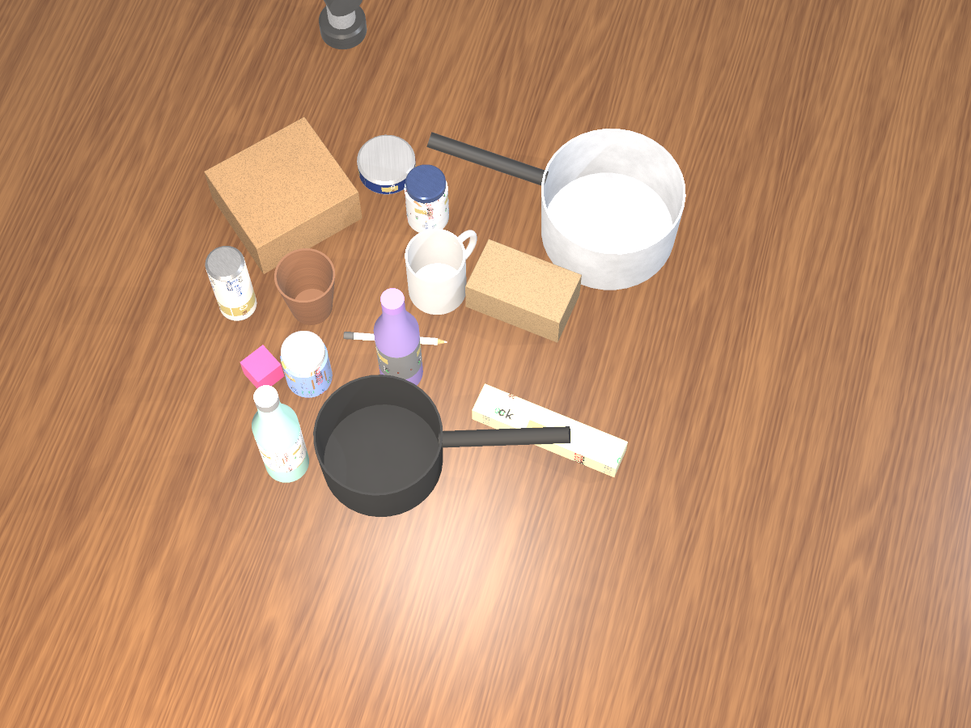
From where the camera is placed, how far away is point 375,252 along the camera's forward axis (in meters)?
2.347

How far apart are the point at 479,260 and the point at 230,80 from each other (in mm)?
514

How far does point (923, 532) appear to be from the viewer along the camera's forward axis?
2.174 meters

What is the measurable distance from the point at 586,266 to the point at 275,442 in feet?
1.670

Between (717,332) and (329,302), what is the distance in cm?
54.5

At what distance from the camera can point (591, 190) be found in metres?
2.383

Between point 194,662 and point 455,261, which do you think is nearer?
point 194,662

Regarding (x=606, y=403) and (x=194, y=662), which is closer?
(x=194, y=662)

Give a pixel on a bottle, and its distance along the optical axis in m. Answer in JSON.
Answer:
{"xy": [278, 437], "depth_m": 2.068}

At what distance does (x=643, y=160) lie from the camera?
2.339 m

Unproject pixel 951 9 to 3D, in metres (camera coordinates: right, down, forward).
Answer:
(0.719, -0.548, 2.515)

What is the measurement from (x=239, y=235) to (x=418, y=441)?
0.406 m

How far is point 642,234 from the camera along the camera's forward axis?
7.721 feet

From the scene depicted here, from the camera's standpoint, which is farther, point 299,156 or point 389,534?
point 299,156

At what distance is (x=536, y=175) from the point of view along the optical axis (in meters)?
2.265

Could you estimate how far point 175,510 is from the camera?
219.0 centimetres

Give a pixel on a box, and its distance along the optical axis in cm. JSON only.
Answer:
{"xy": [532, 415], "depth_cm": 220.7}

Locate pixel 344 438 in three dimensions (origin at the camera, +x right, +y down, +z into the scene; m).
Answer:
(-0.193, 0.101, 2.227)

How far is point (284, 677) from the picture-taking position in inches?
82.59
